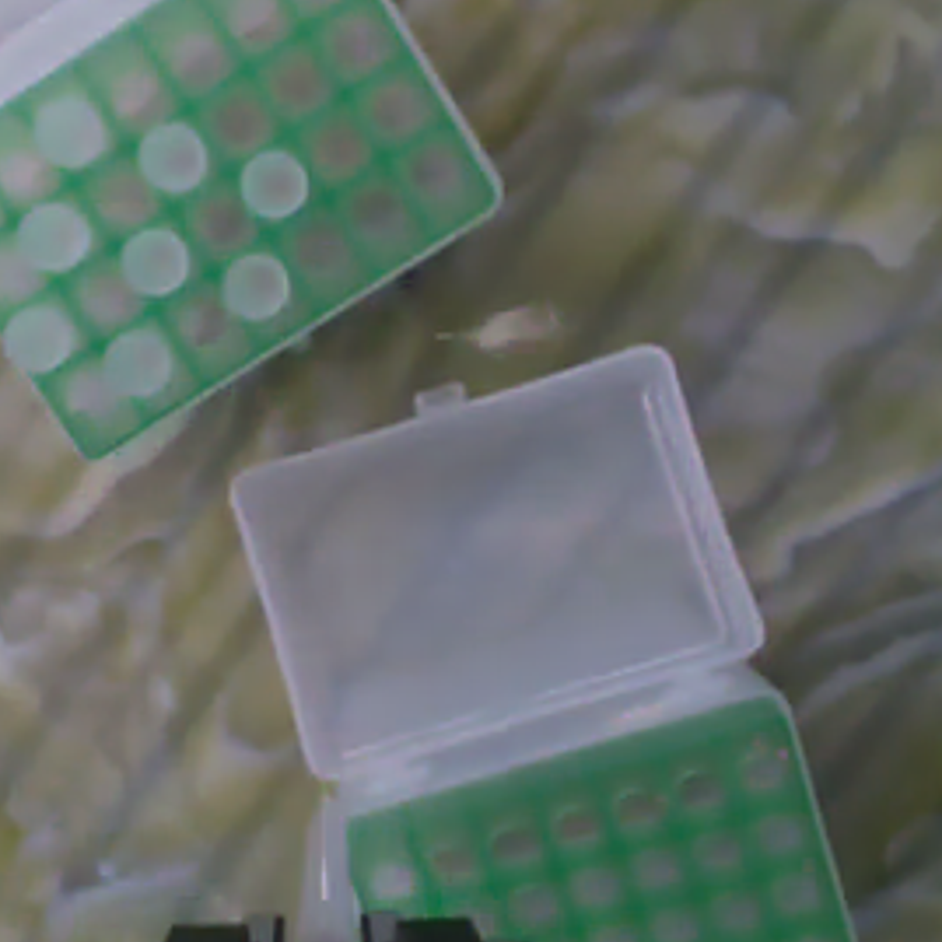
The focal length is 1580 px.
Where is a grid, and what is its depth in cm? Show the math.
Pixel: (225, 173)
Opposite edges: (107, 39), (304, 333)
Apparent size = √((304 − 107)² + (333 − 39)²) = 354 px
Real size ≈ 8.2 cm
Distance = focal length × real size / apparent size = 1580 × 8.2 / 354 = 36.6 cm
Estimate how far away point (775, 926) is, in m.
0.416
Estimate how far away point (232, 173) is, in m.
0.372
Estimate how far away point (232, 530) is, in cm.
53.1
